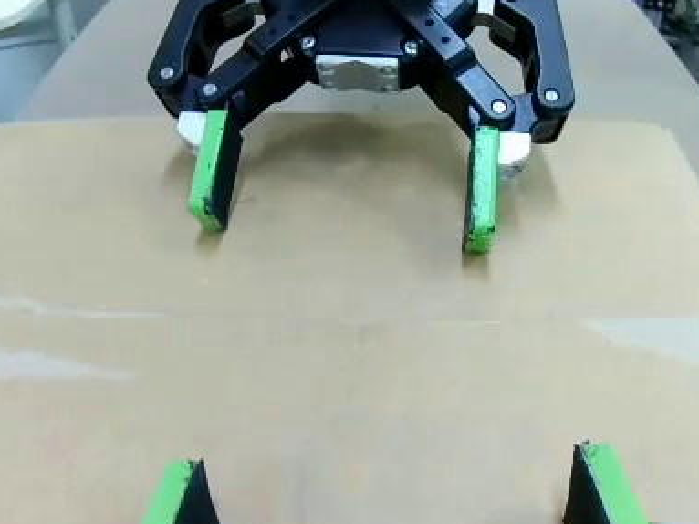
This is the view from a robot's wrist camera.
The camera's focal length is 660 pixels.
With the surface at <41, 426> set to zero depth, the surface at <643, 146> sits at 0.10m.
The distance from the camera to the surface at <364, 367> is 0.18m.
The camera is separated from the surface at <648, 28> by 0.60m.
The depth at the surface at <66, 145> is 0.27m.
From where the picture was taken, the surface at <694, 451> is about 0.15m away.
In camera coordinates, the surface at <33, 223> has a depth of 0.22m.
